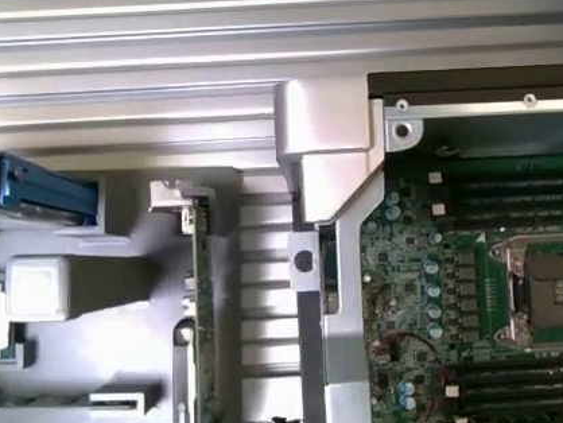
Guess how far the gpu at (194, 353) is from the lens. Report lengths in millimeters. ~288 millimeters
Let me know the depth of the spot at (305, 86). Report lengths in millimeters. ~207 millimeters
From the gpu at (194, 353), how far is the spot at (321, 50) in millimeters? ~228 millimeters
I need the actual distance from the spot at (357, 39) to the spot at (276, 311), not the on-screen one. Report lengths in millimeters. ~202 millimeters
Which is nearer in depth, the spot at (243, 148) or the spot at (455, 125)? the spot at (455, 125)
